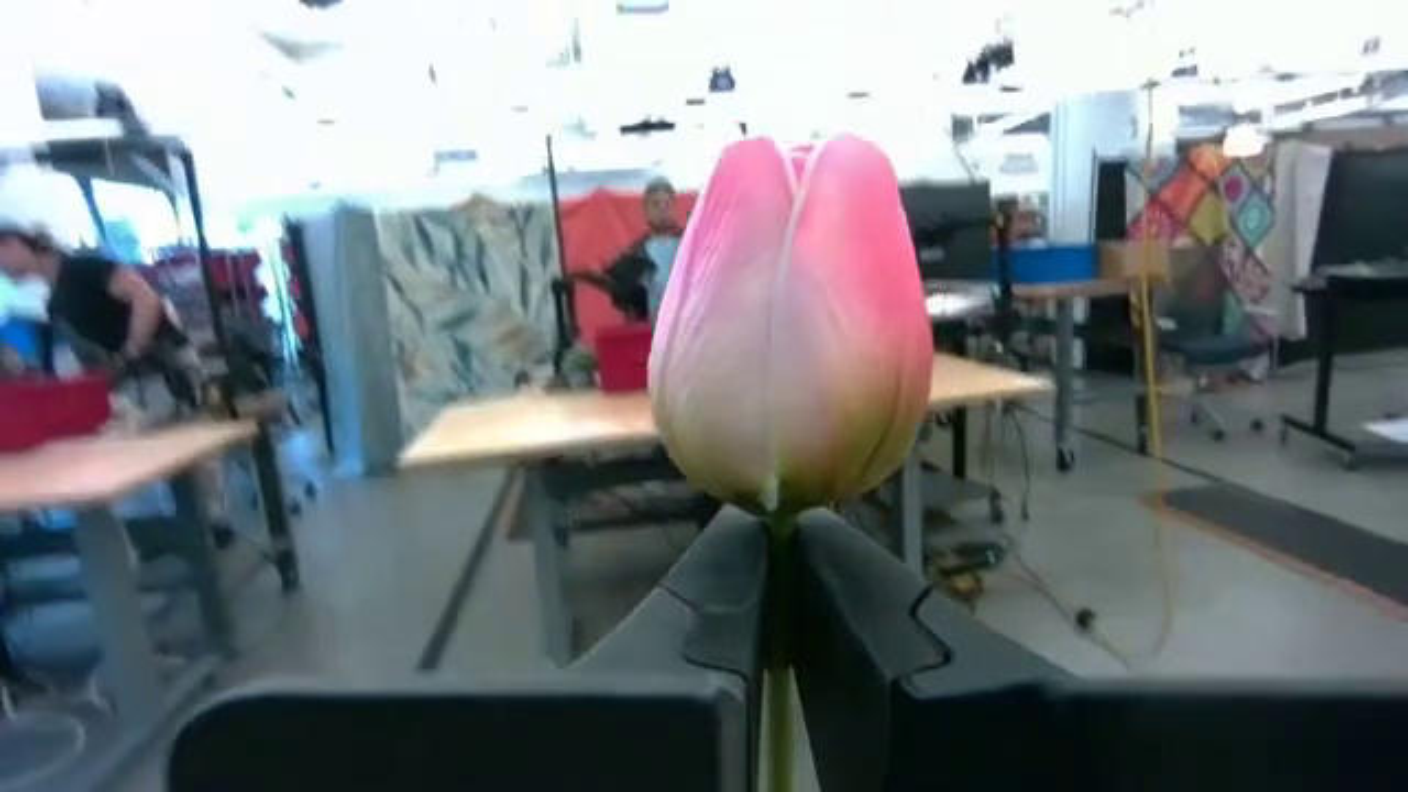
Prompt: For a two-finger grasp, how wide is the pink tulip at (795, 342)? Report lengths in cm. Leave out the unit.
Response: 3.7

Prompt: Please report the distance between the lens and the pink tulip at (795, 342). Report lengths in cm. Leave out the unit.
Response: 8.8

